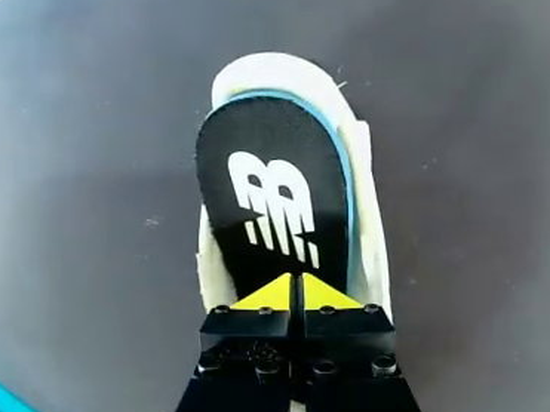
estimated depth of the black insole near <276, 188> (mm)	116
estimated depth of point <31, 177> (mm)	256
estimated depth of point <436, 223> (mm)	200
estimated depth of point <534, 137> (mm)	186
estimated depth of point <366, 230> (mm)	123
estimated depth of point <386, 387> (mm)	62
